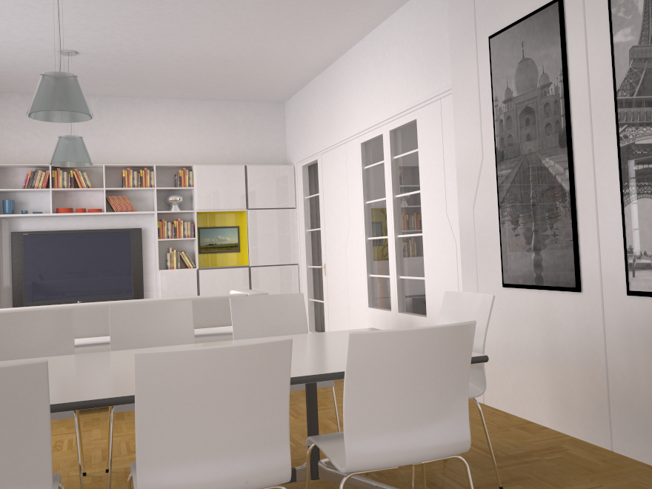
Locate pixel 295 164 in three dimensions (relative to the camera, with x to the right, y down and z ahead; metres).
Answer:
(-0.46, -1.20, 9.73)

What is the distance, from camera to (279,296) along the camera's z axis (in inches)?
164

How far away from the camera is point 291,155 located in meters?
9.90

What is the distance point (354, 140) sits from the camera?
7511mm

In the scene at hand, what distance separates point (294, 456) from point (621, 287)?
6.81ft

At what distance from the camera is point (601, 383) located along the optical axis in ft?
12.3

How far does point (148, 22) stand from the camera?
6.39 m

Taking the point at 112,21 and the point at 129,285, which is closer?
the point at 112,21

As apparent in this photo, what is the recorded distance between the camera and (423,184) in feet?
19.7

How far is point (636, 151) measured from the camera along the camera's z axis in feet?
11.2

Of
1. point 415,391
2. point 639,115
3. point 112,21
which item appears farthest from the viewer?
point 112,21

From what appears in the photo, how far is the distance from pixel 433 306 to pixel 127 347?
9.82ft

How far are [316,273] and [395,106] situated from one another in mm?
3694

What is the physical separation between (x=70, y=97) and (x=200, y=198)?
15.2 feet

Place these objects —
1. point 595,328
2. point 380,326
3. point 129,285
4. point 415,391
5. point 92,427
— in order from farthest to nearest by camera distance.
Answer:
point 129,285 > point 380,326 > point 92,427 > point 595,328 > point 415,391

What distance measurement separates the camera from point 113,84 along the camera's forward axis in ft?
28.3

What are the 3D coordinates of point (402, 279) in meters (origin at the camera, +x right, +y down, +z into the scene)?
(0.77, 0.35, 6.59)

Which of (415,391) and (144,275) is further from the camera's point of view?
(144,275)

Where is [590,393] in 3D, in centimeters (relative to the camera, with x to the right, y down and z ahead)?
(154, 87, 384)

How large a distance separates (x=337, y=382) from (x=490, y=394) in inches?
62.1

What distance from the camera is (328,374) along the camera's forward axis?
8.32 feet

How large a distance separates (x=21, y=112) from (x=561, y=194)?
298 inches
